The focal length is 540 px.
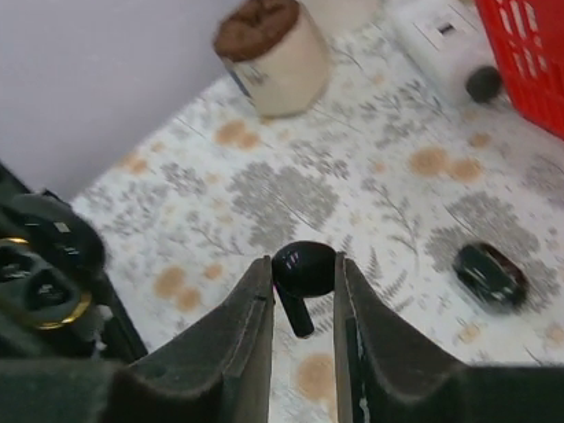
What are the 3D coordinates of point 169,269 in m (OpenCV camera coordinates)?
(-0.124, 0.064, 0.608)

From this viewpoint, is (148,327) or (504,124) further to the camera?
(148,327)

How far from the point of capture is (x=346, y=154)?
59.6cm

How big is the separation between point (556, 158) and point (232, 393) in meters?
0.491

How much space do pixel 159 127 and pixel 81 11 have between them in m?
0.194

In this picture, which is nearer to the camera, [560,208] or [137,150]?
[560,208]

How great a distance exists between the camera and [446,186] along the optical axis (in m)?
0.512

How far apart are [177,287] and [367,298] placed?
0.496m

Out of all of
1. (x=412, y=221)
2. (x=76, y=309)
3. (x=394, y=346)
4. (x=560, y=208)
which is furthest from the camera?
(x=412, y=221)

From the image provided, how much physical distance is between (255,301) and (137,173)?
0.669 m

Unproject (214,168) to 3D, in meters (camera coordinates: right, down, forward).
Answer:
(-0.083, -0.055, 0.682)

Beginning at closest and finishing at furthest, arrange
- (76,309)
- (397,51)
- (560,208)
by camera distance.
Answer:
1. (76,309)
2. (560,208)
3. (397,51)

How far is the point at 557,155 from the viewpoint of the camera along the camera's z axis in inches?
18.79

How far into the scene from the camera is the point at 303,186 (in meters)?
0.596

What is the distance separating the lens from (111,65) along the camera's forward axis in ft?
2.498

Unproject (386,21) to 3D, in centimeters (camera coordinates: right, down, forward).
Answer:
(14.0, -25.6, 71.2)

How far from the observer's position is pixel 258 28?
60.5 centimetres

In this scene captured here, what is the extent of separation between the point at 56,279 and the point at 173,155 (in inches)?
21.52

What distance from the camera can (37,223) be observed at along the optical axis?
0.210 metres

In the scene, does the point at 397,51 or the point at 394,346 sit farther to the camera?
the point at 397,51

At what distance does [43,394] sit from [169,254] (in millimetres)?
601

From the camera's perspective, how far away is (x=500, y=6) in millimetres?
410

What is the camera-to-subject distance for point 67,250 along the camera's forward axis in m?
0.201
